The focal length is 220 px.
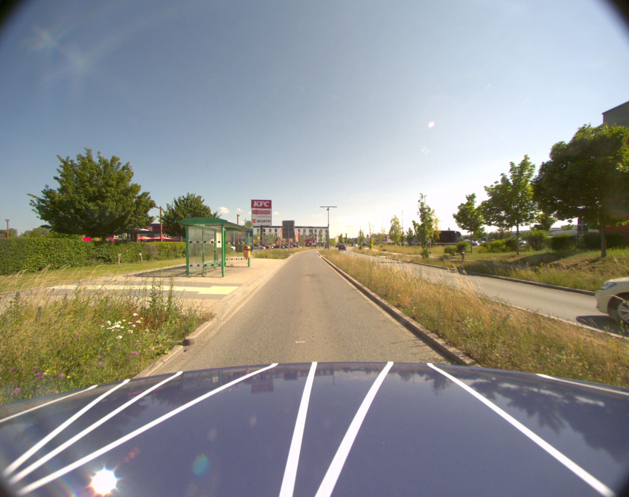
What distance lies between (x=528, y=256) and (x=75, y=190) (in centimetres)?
3048

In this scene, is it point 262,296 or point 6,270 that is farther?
point 6,270

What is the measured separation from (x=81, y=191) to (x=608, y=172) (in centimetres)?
2817

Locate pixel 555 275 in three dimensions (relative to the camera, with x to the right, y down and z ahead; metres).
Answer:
(9.31, 1.05, 8.64)

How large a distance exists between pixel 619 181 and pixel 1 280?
1119 inches

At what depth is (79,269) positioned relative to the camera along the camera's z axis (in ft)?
37.1

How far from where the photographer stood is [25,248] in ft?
29.7

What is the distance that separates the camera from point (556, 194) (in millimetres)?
13060

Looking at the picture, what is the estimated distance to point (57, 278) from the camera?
8.77 meters

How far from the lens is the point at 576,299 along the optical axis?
23.5ft

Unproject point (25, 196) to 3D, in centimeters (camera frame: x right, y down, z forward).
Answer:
(-1556, -279, 1213)

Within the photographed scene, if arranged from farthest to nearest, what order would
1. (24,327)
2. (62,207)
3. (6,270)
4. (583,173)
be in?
(583,173) > (62,207) > (6,270) > (24,327)

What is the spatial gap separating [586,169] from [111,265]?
2734 centimetres

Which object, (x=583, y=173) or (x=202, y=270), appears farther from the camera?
(x=583, y=173)

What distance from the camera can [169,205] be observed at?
2266 centimetres

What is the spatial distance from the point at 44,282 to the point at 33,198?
841 cm

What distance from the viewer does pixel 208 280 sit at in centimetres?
964

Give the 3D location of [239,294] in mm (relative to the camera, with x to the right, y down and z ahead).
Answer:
(-2431, 1478, 7211)

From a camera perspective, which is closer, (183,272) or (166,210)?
(183,272)

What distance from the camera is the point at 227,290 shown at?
7750 millimetres

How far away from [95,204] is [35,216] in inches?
93.8

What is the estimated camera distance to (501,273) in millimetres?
11135

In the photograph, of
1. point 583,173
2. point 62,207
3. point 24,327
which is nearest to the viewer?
point 24,327
